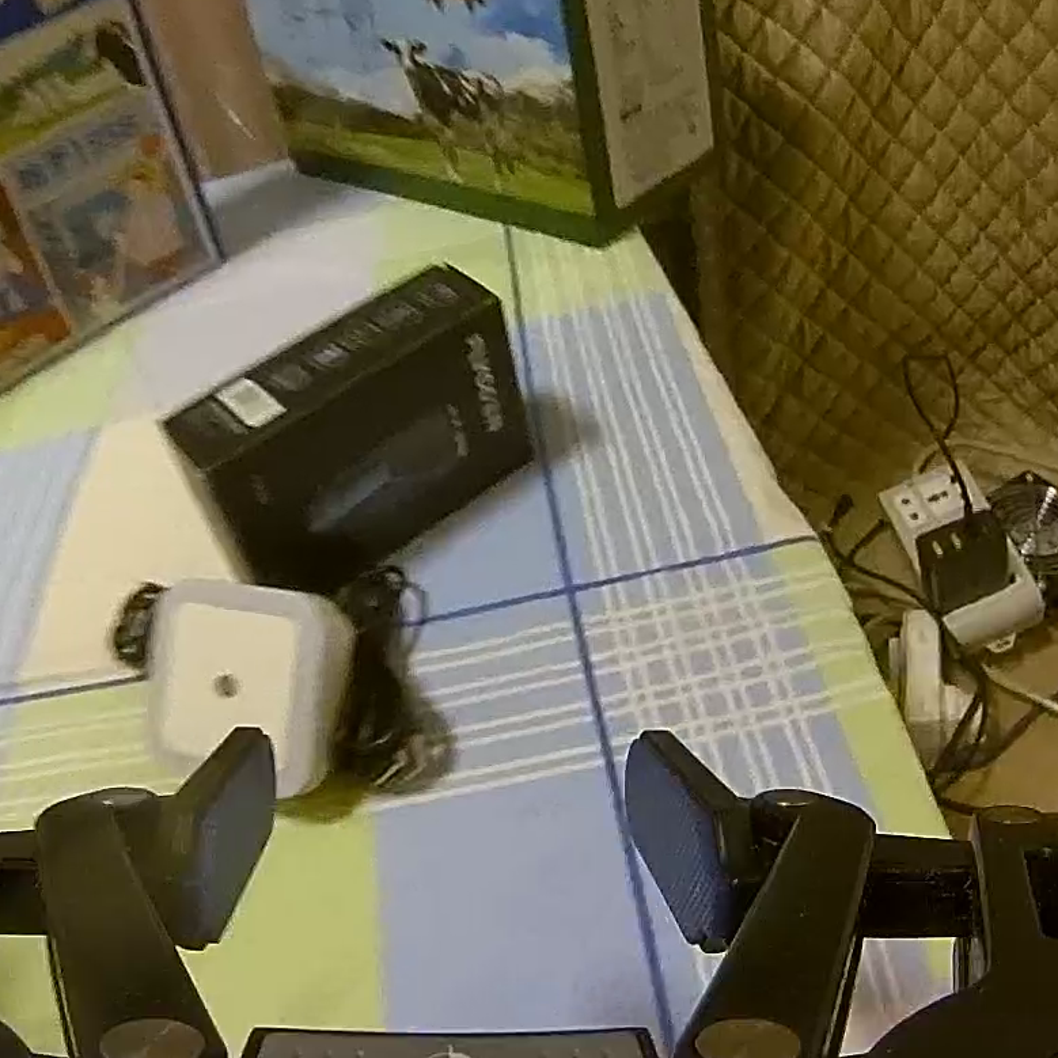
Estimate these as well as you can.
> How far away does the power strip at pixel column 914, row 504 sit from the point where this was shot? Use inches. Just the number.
26.7
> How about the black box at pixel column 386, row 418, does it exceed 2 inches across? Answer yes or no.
yes
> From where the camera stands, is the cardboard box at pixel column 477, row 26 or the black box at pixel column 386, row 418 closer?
black box
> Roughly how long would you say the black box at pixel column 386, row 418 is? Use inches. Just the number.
4.9
